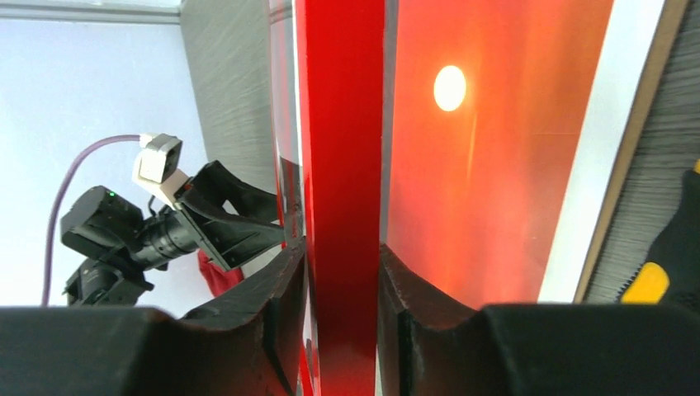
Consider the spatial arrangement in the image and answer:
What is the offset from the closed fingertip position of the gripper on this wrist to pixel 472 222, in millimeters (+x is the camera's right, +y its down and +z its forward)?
(85, -5, 81)

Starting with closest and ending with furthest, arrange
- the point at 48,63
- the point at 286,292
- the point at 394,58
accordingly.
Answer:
the point at 286,292, the point at 394,58, the point at 48,63

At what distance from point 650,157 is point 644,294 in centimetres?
5.6

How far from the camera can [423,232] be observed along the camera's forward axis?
0.270 m

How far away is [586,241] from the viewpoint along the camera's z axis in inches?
6.80

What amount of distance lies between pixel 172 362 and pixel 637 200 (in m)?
0.187

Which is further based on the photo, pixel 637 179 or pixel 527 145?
pixel 527 145

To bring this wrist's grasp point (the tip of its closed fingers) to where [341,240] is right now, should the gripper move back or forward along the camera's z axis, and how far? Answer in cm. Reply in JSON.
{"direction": "back", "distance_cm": 4.6}

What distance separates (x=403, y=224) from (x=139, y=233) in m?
0.312

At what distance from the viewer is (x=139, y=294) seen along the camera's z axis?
42.9 cm

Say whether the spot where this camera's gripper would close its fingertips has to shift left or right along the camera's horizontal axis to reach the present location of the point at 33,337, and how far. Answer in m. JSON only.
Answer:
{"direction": "left", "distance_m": 0.025}

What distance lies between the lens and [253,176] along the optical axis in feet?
1.903

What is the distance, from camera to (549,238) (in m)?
0.191

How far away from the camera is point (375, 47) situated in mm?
86

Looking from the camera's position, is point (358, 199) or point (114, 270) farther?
point (114, 270)

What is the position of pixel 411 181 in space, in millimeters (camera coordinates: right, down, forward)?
(49, -15, 267)

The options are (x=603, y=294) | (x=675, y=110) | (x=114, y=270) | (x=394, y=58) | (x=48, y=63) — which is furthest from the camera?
(x=48, y=63)

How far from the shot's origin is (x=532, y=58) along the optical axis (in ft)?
0.579

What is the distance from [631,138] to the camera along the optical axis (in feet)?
0.494

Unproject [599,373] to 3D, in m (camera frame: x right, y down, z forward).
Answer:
(0.022, 0.014, 0.030)

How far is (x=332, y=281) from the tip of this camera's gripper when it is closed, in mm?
42

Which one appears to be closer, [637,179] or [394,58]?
[637,179]

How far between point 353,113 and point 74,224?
0.397 metres

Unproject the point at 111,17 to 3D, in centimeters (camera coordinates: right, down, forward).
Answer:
(-50.5, -39.8, 75.9)

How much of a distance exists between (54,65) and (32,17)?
0.287 ft

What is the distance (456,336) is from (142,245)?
17.78 inches

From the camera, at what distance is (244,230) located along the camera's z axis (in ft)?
1.278
